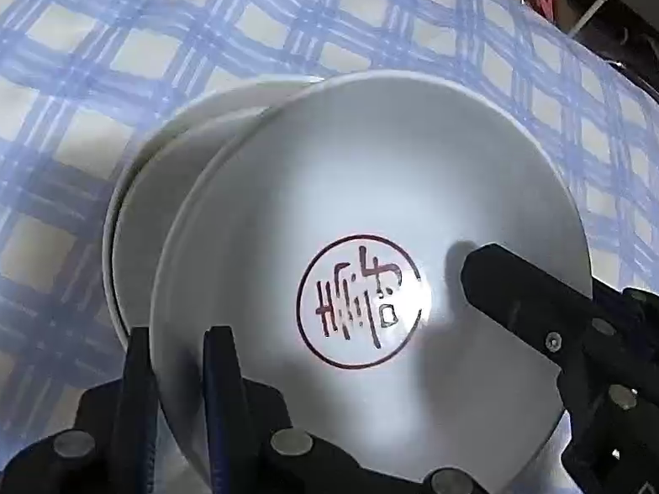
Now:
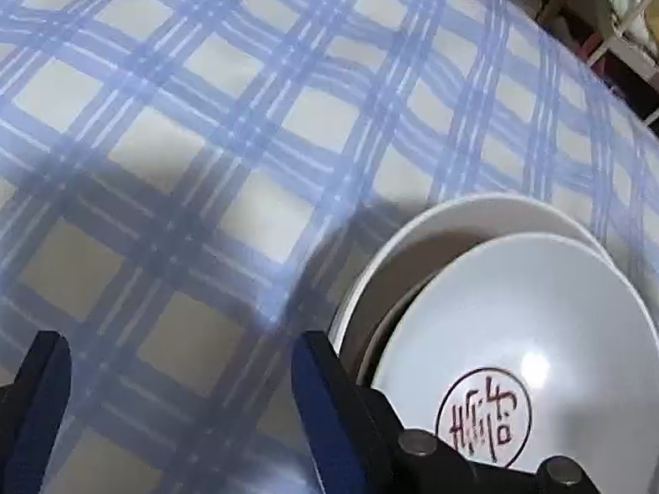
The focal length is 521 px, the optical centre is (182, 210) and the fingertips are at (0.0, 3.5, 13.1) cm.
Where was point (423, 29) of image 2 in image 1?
out of view
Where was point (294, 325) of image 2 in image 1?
[114, 225]
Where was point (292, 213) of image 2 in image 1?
[109, 136]
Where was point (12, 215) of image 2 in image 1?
out of view
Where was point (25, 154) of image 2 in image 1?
out of view
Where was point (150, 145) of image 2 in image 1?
out of view
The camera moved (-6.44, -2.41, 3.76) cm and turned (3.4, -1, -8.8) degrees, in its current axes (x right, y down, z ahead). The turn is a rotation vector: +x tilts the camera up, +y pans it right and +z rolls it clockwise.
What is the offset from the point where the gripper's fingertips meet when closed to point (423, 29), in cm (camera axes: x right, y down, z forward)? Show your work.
In image 1: out of view, so can't triangulate
Estimated depth ≈ 26.7 cm
Right of the camera ≈ 14.0 cm
Down from the camera ≈ -10.5 cm
From the fingertips = (right, down, depth) − fingertips = (14.0, -10.5, 26.7) − (0.0, 3.5, 13.1) = (14.0, -14.0, 13.6) cm
Would closing now pinch that exact spot? no
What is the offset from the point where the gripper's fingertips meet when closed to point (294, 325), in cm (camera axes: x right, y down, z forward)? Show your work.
In image 1: (114, 225)
Lens distortion: small
Without the rotation = (114, 225) rotated by (-3.4, 1, 8.8) degrees = (119, 246)
Parallax in x = 119 − 294 = -175 px
Pixels from centre = 119 − 182 = -63 px
Depth = (focal length × move right − pixels from centre × move ahead) / parallax = (521 × (-6.44) − (-63) × 3.76) / (-175) = (-3355.24 − (-236.88)) / (-175) = -3118.36 / (-175) = 17.8 cm
Right of the camera ≈ 4.0 cm
Down from the camera ≈ 4.1 cm
From the fingertips = (right, down, depth) − fingertips = (4.0, 4.1, 17.8) − (0.0, 3.5, 13.1) = (4.0, 0.6, 4.7) cm
Would closing now pinch that exact spot? no
